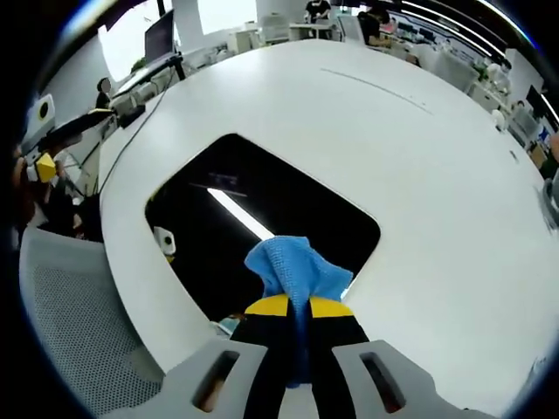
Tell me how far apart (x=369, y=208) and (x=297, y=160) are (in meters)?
0.093

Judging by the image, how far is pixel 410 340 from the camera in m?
0.104

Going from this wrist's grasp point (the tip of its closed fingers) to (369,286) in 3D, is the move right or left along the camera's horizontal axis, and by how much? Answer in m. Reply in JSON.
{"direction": "right", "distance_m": 0.053}

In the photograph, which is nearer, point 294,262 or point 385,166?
point 294,262

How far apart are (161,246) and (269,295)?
12.7cm

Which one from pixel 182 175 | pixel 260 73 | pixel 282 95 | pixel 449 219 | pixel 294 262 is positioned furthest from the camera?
pixel 260 73

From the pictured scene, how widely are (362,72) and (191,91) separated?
0.460 metres

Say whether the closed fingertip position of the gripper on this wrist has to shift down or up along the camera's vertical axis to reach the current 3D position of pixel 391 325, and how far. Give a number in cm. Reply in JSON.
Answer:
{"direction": "down", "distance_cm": 3.6}

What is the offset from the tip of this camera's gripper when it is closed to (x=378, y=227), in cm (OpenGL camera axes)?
(6.7, 4.3, -2.4)

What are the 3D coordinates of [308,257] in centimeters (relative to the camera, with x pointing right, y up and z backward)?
(1.1, -2.9, -11.7)

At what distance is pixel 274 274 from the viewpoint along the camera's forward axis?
0.115 meters

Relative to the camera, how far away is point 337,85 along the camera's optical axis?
304 mm

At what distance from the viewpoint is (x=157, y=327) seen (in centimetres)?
11.6

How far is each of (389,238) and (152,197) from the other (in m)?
0.272

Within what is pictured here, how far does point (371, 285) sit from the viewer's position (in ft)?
0.433

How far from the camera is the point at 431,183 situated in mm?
178

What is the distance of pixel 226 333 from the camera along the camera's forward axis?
11.6 centimetres

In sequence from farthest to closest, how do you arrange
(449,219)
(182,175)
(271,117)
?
(271,117)
(182,175)
(449,219)

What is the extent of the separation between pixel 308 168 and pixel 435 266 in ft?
0.550

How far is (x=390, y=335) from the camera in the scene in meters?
0.109

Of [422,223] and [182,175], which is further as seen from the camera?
[182,175]

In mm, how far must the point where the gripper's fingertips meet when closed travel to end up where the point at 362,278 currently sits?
47

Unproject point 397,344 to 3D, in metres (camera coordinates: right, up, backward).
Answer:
(0.088, -0.109, -0.104)

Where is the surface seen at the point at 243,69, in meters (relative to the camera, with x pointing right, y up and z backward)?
(-0.140, 0.420, -0.403)

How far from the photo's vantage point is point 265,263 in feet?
0.396

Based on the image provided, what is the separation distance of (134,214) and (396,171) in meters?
0.336

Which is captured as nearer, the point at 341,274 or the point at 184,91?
the point at 341,274
